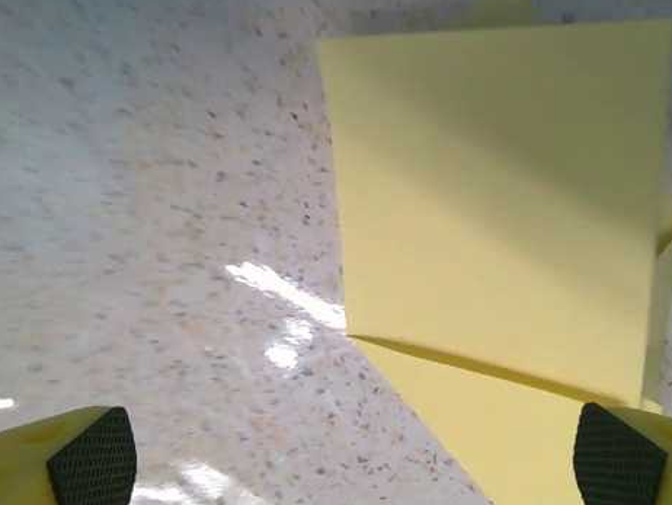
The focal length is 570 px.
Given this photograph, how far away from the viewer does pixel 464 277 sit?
0.583 feet

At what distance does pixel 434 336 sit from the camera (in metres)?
0.188

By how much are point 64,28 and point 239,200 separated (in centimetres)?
9.4

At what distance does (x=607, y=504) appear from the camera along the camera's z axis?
3.31 inches

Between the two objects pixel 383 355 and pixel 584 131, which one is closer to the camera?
pixel 584 131

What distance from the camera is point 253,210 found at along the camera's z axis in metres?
0.203

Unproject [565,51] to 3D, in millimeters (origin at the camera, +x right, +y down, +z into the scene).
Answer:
(59, -52, 143)

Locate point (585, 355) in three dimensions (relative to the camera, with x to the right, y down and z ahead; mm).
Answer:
(72, 30, 164)

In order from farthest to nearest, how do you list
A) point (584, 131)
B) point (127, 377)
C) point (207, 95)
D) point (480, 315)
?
point (127, 377) → point (207, 95) → point (480, 315) → point (584, 131)

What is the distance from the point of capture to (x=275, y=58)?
0.615 ft

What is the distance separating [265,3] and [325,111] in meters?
0.041

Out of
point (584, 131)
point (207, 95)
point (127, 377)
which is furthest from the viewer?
point (127, 377)

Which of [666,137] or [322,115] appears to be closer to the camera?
[666,137]

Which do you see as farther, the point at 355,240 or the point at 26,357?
the point at 26,357

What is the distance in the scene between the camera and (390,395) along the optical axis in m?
0.202

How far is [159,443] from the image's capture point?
241mm

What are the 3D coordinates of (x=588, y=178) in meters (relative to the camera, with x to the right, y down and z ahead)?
(0.068, -0.020, 0.151)

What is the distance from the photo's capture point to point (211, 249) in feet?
0.695

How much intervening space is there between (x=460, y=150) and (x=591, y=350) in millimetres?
68

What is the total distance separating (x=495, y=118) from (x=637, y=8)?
0.049 metres

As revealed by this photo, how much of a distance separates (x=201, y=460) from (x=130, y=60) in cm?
15.9

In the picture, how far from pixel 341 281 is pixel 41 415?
159 mm

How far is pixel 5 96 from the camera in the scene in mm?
227
